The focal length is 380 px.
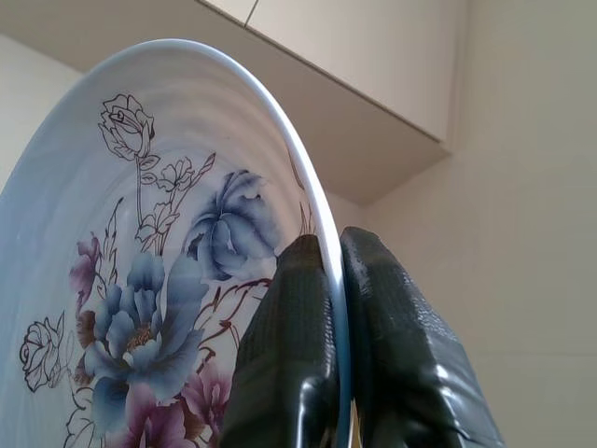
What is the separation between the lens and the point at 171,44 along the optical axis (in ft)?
0.39

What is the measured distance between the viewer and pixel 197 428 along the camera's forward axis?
0.384 feet

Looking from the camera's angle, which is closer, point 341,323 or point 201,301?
point 341,323

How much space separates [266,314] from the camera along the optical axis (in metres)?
0.06

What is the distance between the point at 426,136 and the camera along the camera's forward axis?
0.78m

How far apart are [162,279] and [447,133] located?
2.532ft

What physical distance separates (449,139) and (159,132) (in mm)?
756

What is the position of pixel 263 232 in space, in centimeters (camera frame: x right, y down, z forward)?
(-1.1, 0.4, 12.1)

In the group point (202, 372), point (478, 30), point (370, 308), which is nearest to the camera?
point (370, 308)

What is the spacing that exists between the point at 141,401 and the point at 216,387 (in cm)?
3.7

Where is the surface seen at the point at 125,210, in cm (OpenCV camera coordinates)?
(-7.5, -0.4, 16.3)

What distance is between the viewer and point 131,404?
137 mm

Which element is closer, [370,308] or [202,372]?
[370,308]

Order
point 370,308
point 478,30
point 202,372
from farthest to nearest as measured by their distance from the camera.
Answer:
1. point 478,30
2. point 202,372
3. point 370,308

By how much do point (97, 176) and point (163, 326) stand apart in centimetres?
7.7

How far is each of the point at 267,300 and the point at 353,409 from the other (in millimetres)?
25

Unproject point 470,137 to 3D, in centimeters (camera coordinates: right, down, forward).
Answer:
(35.0, -16.8, 77.0)

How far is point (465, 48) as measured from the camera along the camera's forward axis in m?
0.86

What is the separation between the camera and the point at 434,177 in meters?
0.82

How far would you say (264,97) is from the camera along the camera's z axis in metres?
0.10

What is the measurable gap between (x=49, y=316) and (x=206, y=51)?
0.14m

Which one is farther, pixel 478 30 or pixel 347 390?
pixel 478 30

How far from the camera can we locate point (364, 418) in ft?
0.20
